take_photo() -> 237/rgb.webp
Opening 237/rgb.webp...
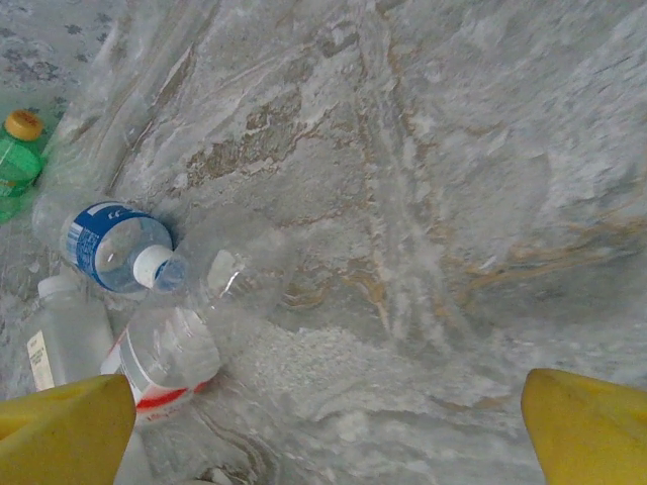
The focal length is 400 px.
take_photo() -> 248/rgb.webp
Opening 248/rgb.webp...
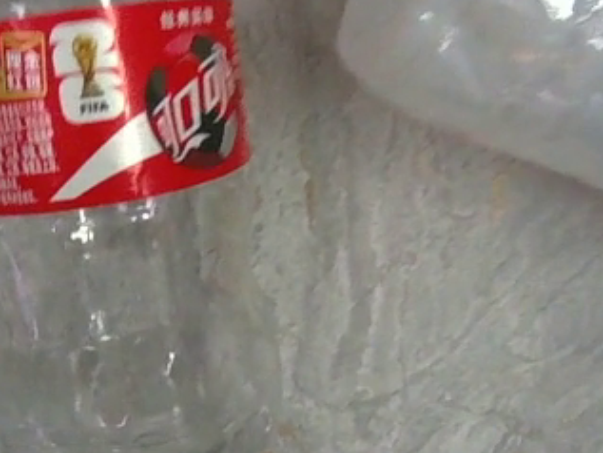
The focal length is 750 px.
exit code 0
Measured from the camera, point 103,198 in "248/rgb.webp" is 0.119 m away.
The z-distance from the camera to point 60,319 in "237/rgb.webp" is 0.346 m.
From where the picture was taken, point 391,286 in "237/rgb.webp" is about 0.220 m away.
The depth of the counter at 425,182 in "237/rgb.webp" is 0.210 m.
